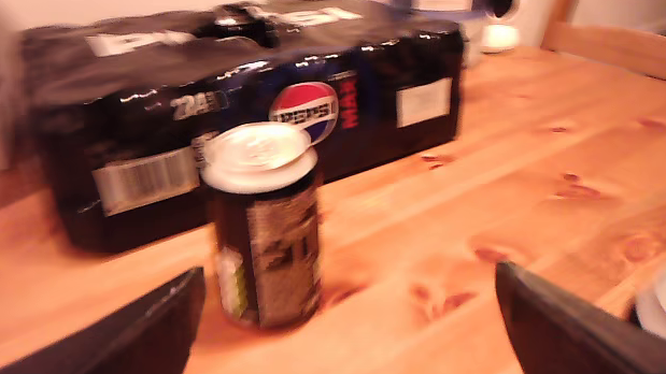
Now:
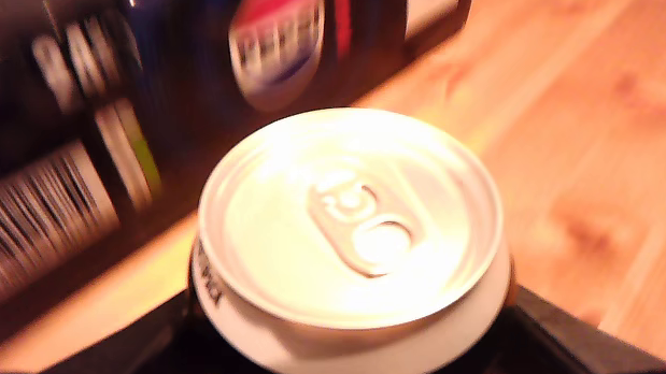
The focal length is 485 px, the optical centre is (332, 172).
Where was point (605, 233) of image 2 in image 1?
[503, 255]
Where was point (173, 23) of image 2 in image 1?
[246, 100]
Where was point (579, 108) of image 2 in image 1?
[521, 189]
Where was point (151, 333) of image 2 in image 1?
on the gripper
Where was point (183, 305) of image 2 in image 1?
on the gripper
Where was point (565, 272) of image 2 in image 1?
[463, 270]
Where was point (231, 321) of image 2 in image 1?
moved
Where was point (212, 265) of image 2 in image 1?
moved
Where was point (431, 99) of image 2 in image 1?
[416, 175]
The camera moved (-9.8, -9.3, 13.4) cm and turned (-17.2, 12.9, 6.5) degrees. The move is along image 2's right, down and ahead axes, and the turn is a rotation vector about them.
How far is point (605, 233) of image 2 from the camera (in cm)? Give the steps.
Same point in image 1: (503, 255)
Lens distortion: small
Without the rotation = (503, 255) rotated by (17.2, -12.9, -6.5) degrees = (387, 95)
Shift in x = 387 - 605 = -218 px
Pixels from centre = 387 - 332 = 55 px
Depth = (focal length * move right - pixels from centre * move ahead) / shift = (485 * (-9.8) - 55 * 13.4) / (-218) = (-4753 - 737) / (-218) = -5490 / (-218) = 25.2 cm
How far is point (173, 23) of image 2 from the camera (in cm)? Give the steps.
Same point in image 1: (246, 100)
Lens distortion: small
Without the rotation = (246, 100) rotated by (17.2, -12.9, -6.5) degrees = (92, -54)
Shift in x = 92 - 173 = -81 px
Pixels from centre = 92 - 332 = -240 px
Depth = (focal length * move right - pixels from centre * move ahead) / shift = (485 * (-9.8) - (-240) * 13.4) / (-81) = (-4753 - (-3216)) / (-81) = -1537 / (-81) = 19.0 cm
